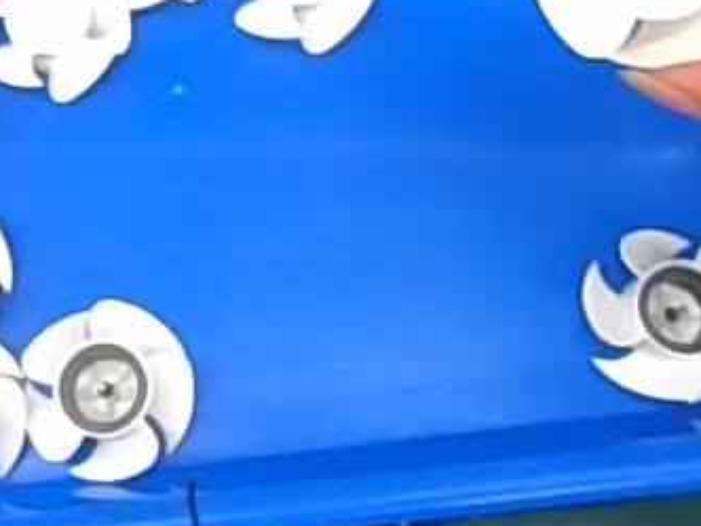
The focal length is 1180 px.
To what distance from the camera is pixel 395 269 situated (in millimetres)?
339

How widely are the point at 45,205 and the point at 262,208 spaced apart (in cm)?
6.2

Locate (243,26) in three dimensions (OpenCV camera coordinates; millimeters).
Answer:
(-31, -70, 345)

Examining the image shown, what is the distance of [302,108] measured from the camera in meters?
0.346

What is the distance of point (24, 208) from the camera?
0.327m

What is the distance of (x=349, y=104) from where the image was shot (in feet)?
1.137

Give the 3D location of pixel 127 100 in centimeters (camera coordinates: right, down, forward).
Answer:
(-6.5, -4.7, 33.9)

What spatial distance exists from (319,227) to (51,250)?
0.251 feet

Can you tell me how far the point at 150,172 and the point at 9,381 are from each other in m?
0.073

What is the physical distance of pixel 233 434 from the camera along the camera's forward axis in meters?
0.321

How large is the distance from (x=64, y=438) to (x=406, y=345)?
9.7cm

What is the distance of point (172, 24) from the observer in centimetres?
34.3

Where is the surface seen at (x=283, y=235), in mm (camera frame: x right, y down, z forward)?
(-19, -8, 338)

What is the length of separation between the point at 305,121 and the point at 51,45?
0.253ft

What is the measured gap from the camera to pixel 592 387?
0.330m

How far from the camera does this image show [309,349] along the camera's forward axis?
0.331 metres

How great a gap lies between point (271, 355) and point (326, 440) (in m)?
0.027

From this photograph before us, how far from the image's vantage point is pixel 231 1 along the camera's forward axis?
1.131 feet
